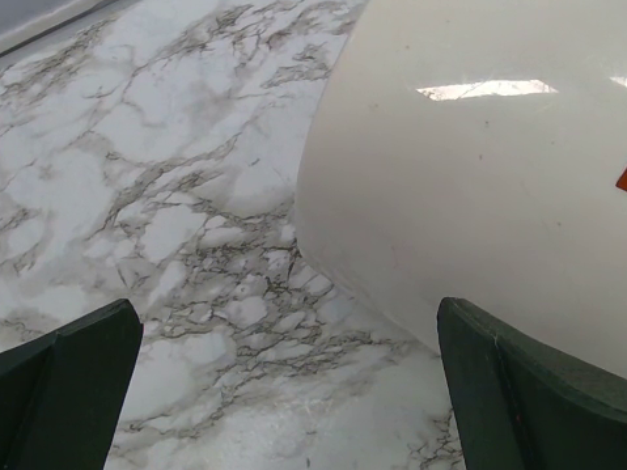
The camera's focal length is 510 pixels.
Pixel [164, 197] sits 43.6cm from the camera.
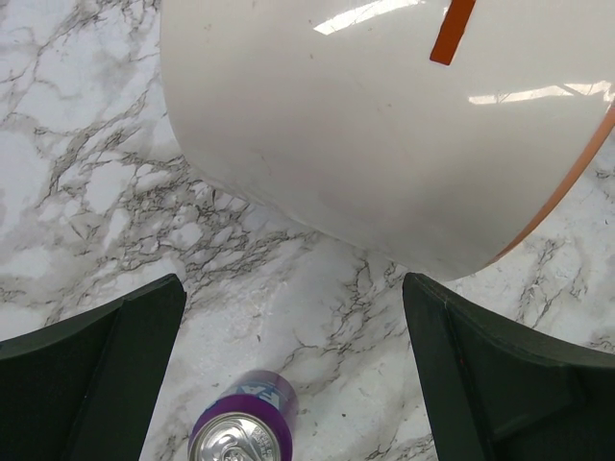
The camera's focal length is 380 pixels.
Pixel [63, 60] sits 39.3cm from the camera.
